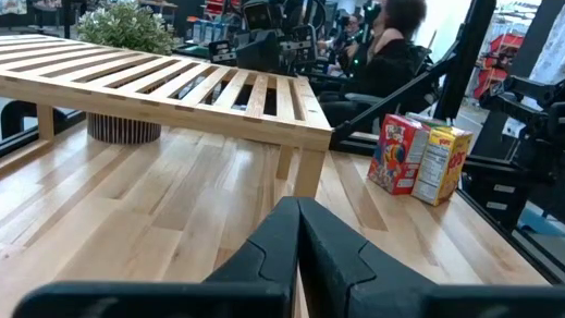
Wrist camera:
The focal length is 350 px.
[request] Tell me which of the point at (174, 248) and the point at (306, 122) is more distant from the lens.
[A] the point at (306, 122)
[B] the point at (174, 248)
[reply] [B]
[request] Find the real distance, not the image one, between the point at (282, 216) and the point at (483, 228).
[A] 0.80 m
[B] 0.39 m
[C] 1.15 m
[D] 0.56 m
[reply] [D]
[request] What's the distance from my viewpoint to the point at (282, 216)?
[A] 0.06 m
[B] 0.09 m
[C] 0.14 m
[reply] [B]
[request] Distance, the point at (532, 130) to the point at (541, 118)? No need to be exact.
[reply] 0.03 m.
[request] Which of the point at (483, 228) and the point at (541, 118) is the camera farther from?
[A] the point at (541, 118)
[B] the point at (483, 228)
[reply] [A]
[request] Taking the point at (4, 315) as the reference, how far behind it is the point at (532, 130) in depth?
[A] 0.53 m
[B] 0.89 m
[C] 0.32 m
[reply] [A]
